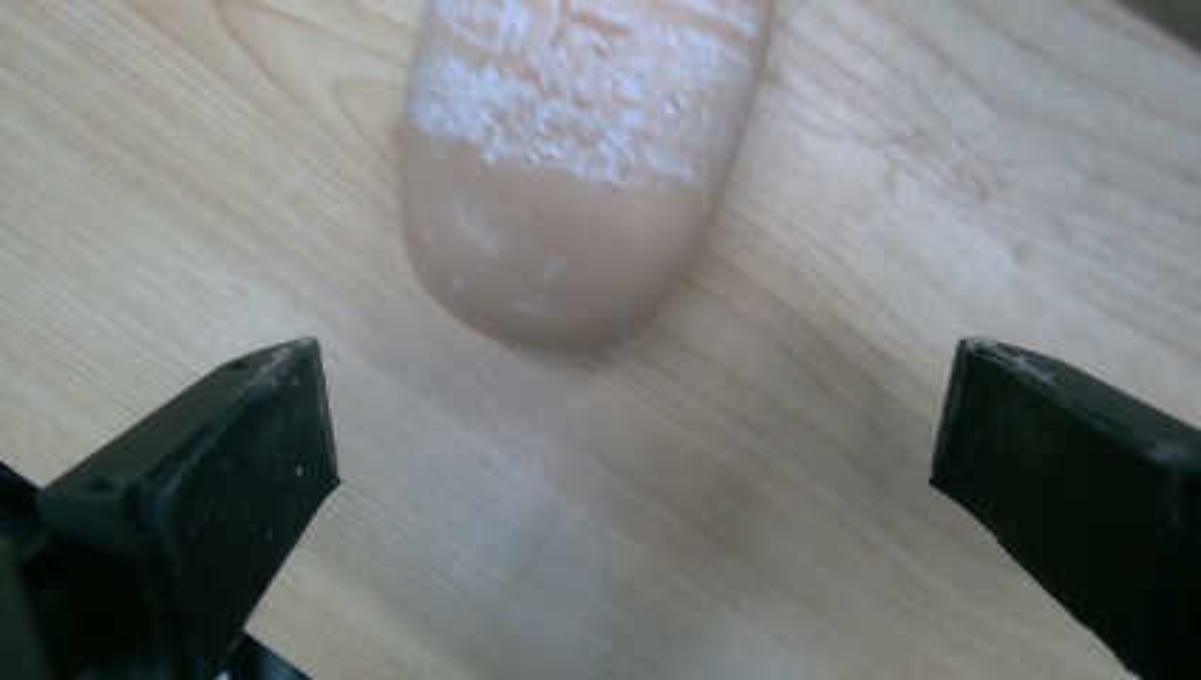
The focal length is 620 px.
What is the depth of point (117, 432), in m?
0.151
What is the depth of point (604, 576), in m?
0.136
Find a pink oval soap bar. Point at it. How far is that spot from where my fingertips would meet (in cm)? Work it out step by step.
Where the fingertips would meet: pixel (647, 387), depth ≈ 11.2 cm
Pink oval soap bar: pixel (576, 109), depth ≈ 9.4 cm
Forward = object depth - fingertip depth = 9.4 - 11.2 = -1.8 cm
Right of the fingertips ≈ -1.2 cm
Down from the fingertips ≈ -4.4 cm
Distance = √(forward² + right² + down²) = √((-1.8)² + (-1.2)² + (-4.4)²) = 4.9 cm
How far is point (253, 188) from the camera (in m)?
0.133
